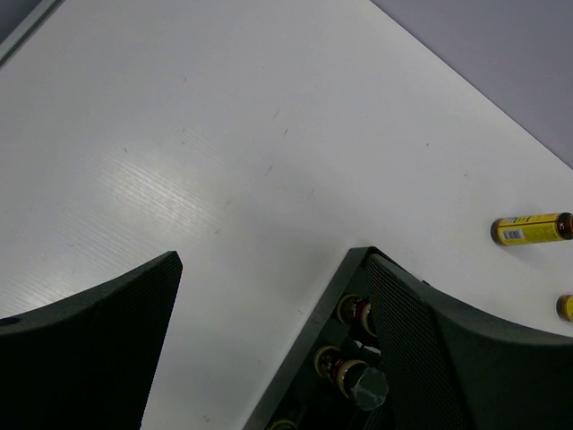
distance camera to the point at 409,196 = 506 mm.
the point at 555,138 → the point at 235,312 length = 597 mm.
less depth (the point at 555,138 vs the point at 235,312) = The point at 235,312.
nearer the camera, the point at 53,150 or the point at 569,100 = The point at 53,150.
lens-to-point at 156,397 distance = 379 mm.
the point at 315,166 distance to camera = 467 mm.
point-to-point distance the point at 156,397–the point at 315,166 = 332 mm.
